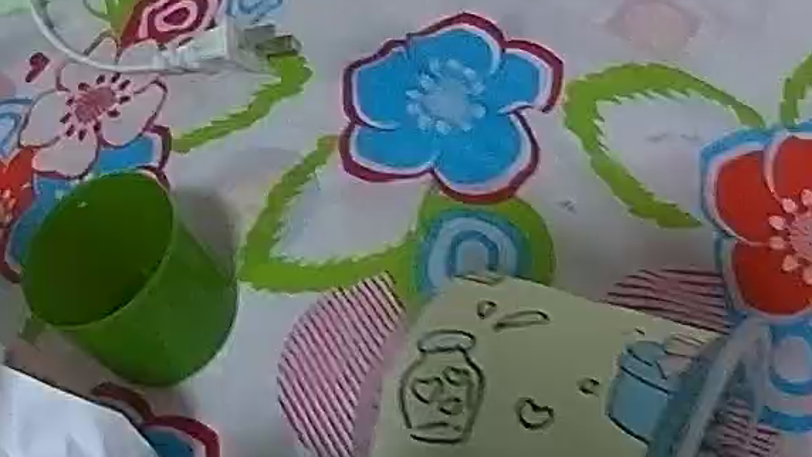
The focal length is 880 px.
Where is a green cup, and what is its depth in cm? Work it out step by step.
Pixel: (94, 290)
Endpoints: (60, 200), (191, 374)
Size in pixels = sqrt((191 - 60)^2 + (374 - 200)^2) = 218 px
Real size: about 6.7 cm
Depth = focal length * real size / size in pixels = 880 * 6.7 / 218 = 27.0 cm
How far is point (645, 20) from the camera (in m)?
0.27
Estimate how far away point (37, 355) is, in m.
0.29
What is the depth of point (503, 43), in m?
0.29
